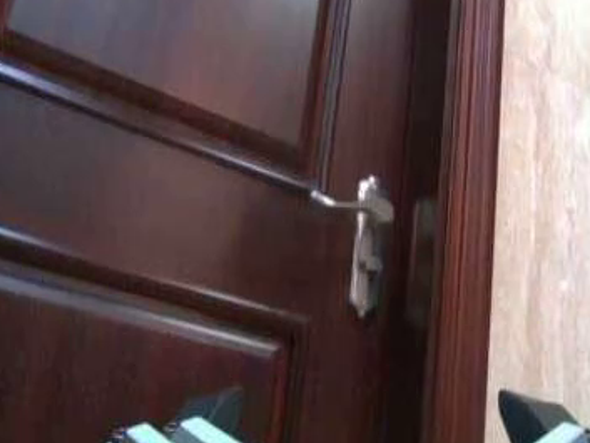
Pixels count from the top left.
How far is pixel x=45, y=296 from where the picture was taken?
61.6 cm
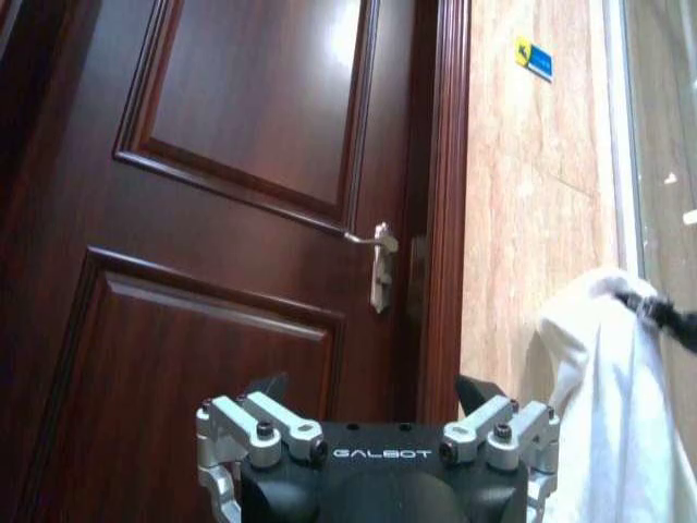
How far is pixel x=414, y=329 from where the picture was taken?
69.1 cm
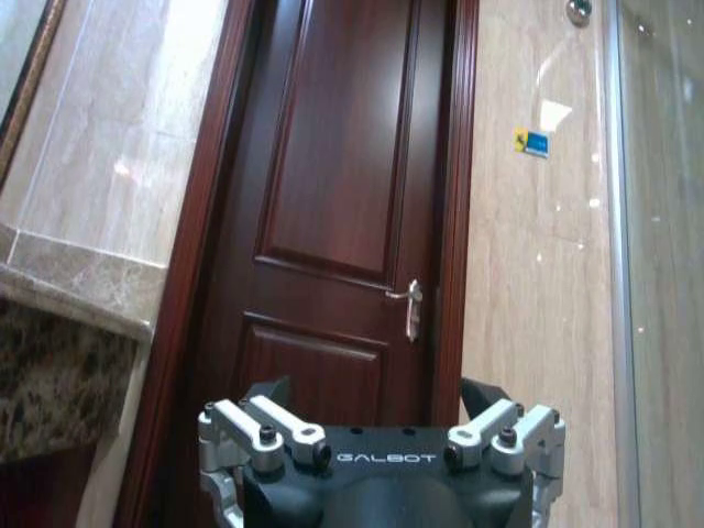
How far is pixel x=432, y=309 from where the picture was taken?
111.0 cm
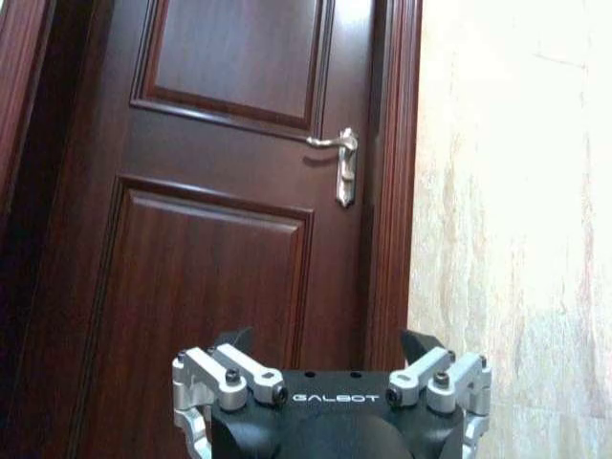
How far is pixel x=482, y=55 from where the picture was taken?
72.9 cm
